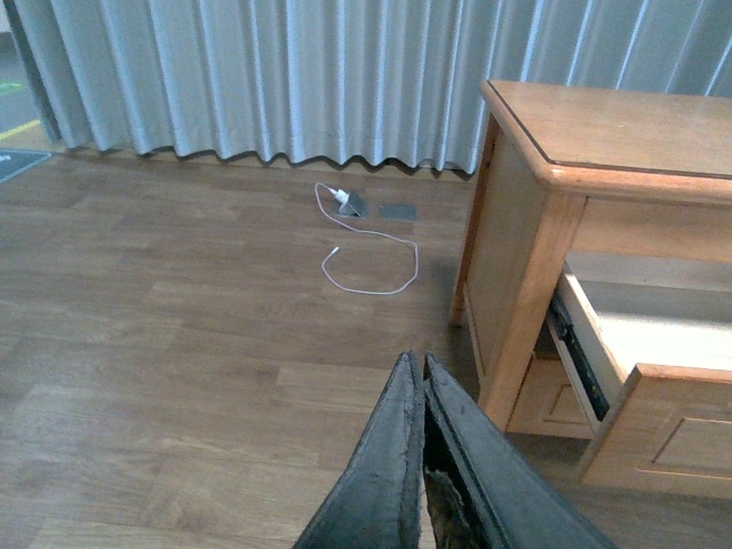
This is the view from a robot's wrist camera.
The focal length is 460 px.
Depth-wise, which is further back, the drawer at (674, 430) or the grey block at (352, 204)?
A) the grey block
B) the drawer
A
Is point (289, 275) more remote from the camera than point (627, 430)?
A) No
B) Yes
B
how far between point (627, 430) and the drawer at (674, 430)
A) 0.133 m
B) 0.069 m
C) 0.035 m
C
